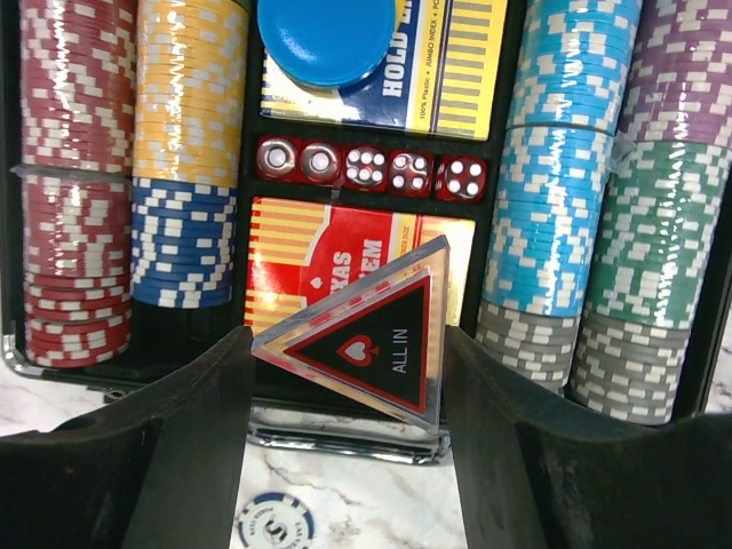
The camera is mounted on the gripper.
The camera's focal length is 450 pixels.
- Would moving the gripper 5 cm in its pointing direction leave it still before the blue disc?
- Yes
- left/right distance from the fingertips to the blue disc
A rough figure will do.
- Left: 1 cm
